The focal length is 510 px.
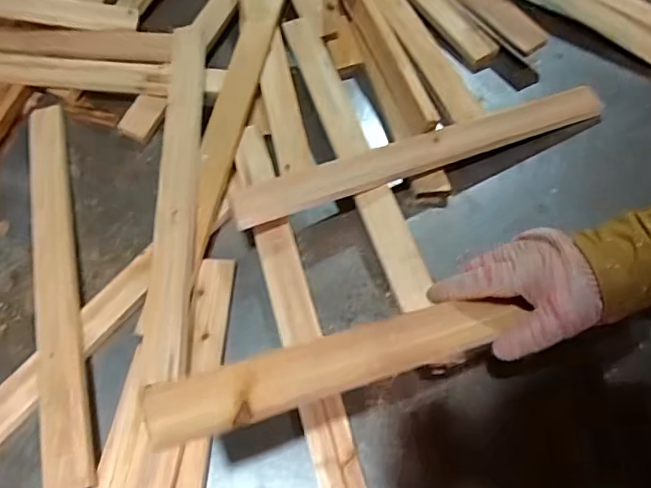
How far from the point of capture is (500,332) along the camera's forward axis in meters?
0.411

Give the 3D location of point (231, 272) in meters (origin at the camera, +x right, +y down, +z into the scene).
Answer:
(-0.102, 0.031, 0.547)

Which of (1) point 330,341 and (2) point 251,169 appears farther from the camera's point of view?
(2) point 251,169

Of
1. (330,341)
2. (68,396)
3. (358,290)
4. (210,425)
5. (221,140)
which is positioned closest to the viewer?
(210,425)

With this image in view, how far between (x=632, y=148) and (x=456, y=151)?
8.70 inches

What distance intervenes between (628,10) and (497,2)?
0.693ft

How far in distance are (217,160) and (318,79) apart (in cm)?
16.9

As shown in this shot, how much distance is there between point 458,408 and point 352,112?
1.219 ft

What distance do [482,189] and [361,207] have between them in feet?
0.475

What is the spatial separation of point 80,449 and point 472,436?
0.354 meters

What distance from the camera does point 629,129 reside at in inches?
25.42

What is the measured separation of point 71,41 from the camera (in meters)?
0.703

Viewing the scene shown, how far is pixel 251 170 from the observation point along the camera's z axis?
59.2 cm

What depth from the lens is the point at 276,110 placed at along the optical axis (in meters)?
0.653

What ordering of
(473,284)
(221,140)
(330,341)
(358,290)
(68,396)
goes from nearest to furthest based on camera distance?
(330,341) < (473,284) < (68,396) < (358,290) < (221,140)

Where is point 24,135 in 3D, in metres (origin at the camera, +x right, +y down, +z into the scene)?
(-0.402, -0.145, 0.668)

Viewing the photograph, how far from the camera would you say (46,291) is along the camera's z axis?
1.700 feet

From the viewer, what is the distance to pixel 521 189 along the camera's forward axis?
598 millimetres

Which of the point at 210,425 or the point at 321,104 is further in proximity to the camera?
the point at 321,104

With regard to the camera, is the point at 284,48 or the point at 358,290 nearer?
the point at 358,290

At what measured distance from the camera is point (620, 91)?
67.1cm

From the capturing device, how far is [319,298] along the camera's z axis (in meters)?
0.535

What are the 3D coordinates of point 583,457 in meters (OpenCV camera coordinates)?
(0.231, 0.192, 0.460)
